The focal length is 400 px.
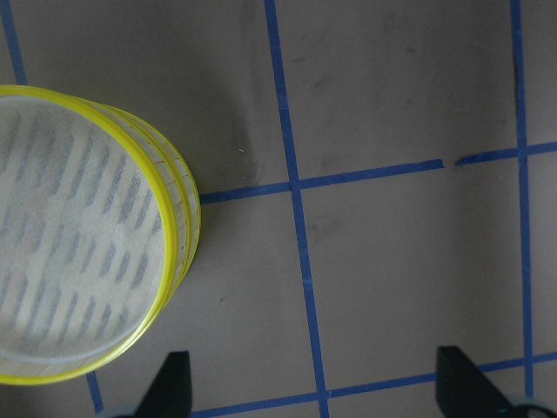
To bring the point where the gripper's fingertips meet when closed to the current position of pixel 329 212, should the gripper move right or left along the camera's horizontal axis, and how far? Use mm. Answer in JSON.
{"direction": "right", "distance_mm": 36}

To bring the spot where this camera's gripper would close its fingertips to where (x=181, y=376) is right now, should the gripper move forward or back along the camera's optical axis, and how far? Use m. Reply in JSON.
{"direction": "back", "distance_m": 0.028}

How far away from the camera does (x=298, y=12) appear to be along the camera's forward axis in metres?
0.379

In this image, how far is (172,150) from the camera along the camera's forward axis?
0.377 metres

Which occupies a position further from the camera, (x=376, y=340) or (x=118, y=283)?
(x=376, y=340)

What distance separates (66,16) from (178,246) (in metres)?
0.249

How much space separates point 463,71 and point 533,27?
0.081 meters

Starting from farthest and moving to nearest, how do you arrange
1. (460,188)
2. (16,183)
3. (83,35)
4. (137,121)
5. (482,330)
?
(482,330) → (460,188) → (83,35) → (137,121) → (16,183)

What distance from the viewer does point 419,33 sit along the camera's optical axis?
389mm

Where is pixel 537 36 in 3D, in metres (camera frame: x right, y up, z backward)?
(0.251, 0.169, -0.395)

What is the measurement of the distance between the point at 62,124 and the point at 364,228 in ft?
0.950

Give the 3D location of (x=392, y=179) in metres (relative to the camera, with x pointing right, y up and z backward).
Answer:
(0.111, 0.027, -0.412)

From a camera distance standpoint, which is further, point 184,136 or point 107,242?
point 184,136

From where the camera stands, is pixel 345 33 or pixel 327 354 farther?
pixel 327 354

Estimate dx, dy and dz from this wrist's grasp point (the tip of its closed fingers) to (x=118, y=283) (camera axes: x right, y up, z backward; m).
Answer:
(-0.144, -0.002, -0.165)

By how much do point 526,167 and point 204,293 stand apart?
1.184ft

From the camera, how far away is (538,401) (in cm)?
46.6

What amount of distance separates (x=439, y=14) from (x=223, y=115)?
23.0 cm

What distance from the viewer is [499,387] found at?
1.510 ft

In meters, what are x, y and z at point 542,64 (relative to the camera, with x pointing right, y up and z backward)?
(0.260, 0.143, -0.400)

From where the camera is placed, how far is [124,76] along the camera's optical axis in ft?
1.249

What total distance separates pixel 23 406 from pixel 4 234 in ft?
0.783

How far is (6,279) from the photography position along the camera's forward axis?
321mm

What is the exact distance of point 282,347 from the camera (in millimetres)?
437

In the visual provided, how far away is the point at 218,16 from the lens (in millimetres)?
376

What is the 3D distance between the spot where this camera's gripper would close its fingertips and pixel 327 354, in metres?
0.303

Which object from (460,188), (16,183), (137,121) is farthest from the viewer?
(460,188)
